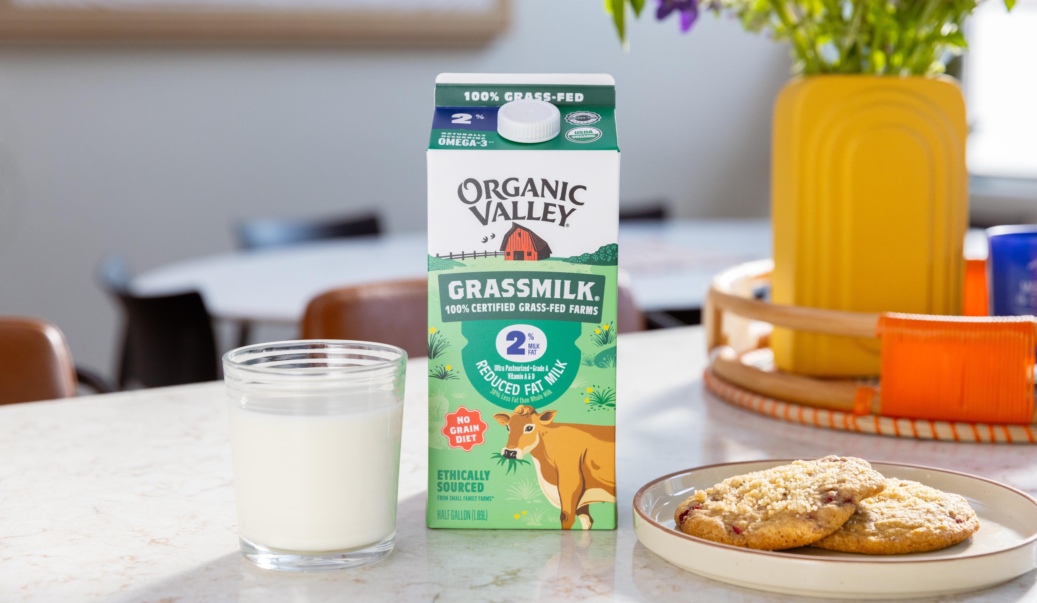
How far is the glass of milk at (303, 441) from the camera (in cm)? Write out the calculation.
Opposite edges: (314, 339), (314, 571)
Real size ≈ 12.4 cm
Apparent size = 571 - 339 = 232 px
Focal length ≈ 930 px
Distance = focal length · real size / apparent size = 930 · 12.4 / 232 = 49.7 cm
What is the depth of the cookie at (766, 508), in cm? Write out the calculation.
Opposite edges: (682, 530), (885, 478)
Real size ≈ 11.1 cm
Apparent size = √((885 - 682)² + (530 - 478)²) = 210 px
Distance = focal length · real size / apparent size = 930 · 11.1 / 210 = 49.2 cm
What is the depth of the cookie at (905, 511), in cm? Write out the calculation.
Opposite edges: (811, 545), (979, 525)
Real size ≈ 8.9 cm
Apparent size = √((979 - 811)² + (545 - 525)²) = 169 px
Distance = focal length · real size / apparent size = 930 · 8.9 / 169 = 49.0 cm
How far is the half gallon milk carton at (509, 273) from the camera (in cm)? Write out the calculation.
Opposite edges: (521, 73), (521, 528)
Real size ≈ 26.5 cm
Apparent size = 528 - 73 = 455 px
Distance = focal length · real size / apparent size = 930 · 26.5 / 455 = 54.2 cm
